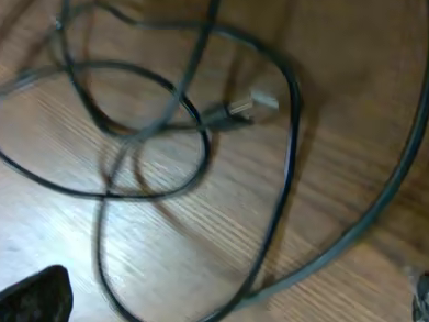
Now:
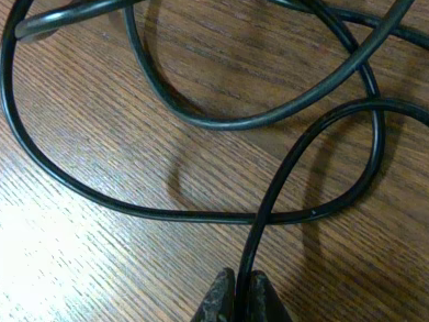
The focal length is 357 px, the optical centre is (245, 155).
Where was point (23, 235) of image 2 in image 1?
[37, 222]
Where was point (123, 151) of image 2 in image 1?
[83, 158]
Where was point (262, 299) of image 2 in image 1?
on the gripper
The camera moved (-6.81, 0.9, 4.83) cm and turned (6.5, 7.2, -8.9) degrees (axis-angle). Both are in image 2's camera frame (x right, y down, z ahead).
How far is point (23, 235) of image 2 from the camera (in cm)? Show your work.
In image 1: (37, 222)
Lens distortion: small
Corrected for the turn = (37, 222) rotated by (-6.5, -7.2, 8.9) degrees = (-47, 232)
Disparity in x = -47 − 23 = -70 px
Pixels from centre = -47 − 245 = -292 px
Depth = (focal length × move right − pixels from centre × move ahead) ÷ disparity = (357 × (-6.81) − (-292) × 4.83) ÷ (-70) = (-2431.17 − (-1410.36)) ÷ (-70) = -1020.81 ÷ (-70) = 14.6 cm
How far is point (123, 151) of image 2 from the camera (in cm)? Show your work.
In image 1: (83, 158)
Lens distortion: small
Corrected for the turn = (83, 158) rotated by (-6.5, -7.2, 8.9) degrees = (23, 170)
Disparity in x = 23 − 123 = -100 px
Pixels from centre = 23 − 245 = -222 px
Depth = (focal length × move right − pixels from centre × move ahead) ÷ disparity = (357 × (-6.81) − (-222) × 4.83) ÷ (-100) = (-2431.17 − (-1072.26)) ÷ (-100) = -1358.91 ÷ (-100) = 13.6 cm
